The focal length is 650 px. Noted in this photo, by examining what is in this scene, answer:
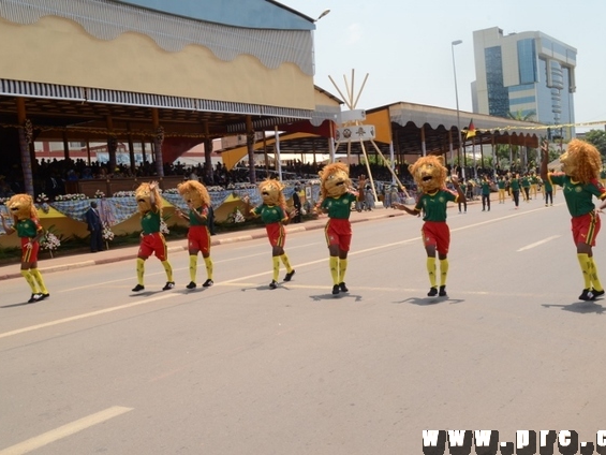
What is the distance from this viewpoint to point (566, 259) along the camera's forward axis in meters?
11.8

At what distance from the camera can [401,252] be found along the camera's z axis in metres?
14.4

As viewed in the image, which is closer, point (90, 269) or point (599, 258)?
point (599, 258)

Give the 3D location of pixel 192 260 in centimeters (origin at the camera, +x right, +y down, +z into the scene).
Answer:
(-190, 56, 1110)

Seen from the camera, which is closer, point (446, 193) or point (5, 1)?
point (446, 193)

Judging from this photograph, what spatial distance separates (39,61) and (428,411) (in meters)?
19.7

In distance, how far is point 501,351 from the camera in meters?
6.06

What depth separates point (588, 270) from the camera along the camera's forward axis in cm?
800

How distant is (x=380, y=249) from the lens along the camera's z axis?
1546cm

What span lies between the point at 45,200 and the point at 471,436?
19169 mm

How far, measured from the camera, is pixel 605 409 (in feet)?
14.8

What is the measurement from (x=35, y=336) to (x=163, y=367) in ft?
8.71

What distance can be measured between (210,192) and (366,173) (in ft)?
66.4

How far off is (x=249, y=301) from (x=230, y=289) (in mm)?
1345

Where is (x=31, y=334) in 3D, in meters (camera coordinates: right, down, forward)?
(-3.39, 1.33, 8.05)

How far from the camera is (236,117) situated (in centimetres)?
3383

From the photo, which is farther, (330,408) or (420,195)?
(420,195)

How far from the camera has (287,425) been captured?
4472 mm

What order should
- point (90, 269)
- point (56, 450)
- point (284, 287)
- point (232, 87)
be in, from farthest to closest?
point (232, 87)
point (90, 269)
point (284, 287)
point (56, 450)

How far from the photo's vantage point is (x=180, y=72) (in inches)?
1026

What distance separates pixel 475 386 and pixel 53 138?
34.1 meters

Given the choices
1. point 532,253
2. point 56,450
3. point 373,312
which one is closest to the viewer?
point 56,450

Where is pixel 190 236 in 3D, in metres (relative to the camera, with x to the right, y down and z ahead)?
(-1.95, 0.16, 11.20)
